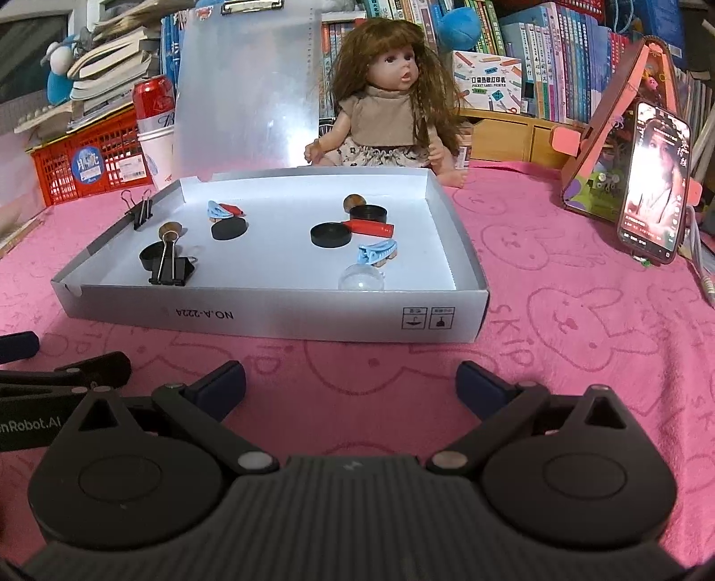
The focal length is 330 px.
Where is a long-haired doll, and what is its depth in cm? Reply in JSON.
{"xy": [384, 112], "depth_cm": 39.8}
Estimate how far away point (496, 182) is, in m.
0.419
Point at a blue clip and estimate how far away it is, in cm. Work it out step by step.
Position in the image: (378, 253)
Edge pixels: (357, 258), (397, 249)
Apparent span = sqrt((397 - 357)**2 + (258 - 249)**2) = 41 px
True span ~ 3.1 cm
Distance = focal length * true span / apparent span = 330 * 3.1 / 41 = 25.0 cm
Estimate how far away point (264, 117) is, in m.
0.425
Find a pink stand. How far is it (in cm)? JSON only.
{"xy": [603, 134], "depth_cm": 27.2}
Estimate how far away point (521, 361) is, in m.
0.165
